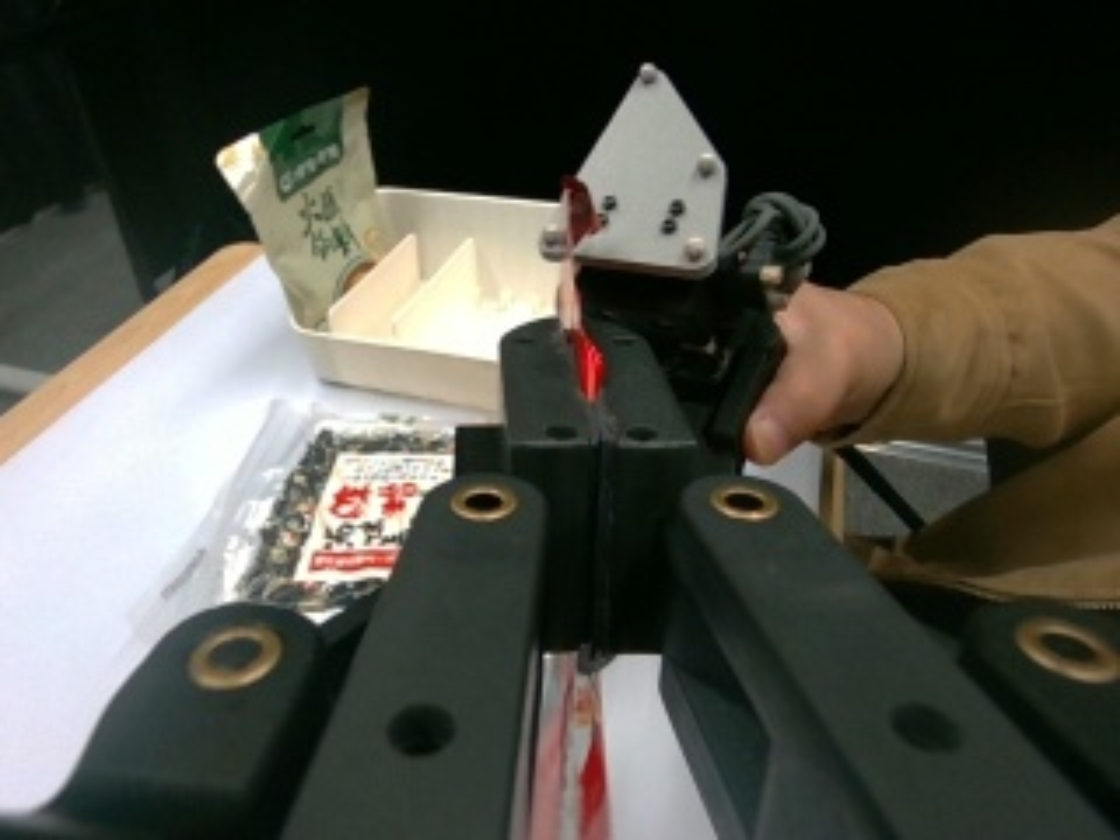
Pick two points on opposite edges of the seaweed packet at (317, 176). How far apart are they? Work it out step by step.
Physical size ≈ 12.3 cm
Opposite edges: (287, 116), (365, 272)
Size in the image = √((365 − 287)² + (272 − 116)²) = 174 px
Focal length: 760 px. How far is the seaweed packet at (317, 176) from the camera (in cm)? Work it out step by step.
Distance from the camera = focal length × physical size ÷ size in the image = 760 × 12.3 ÷ 174 = 53.7 cm
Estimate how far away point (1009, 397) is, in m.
0.338
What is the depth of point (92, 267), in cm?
219.8
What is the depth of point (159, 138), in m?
1.461
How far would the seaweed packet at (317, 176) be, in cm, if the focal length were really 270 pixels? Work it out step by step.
Distance from the camera = focal length × physical size ÷ size in the image = 270 × 12.3 ÷ 174 = 19.1 cm
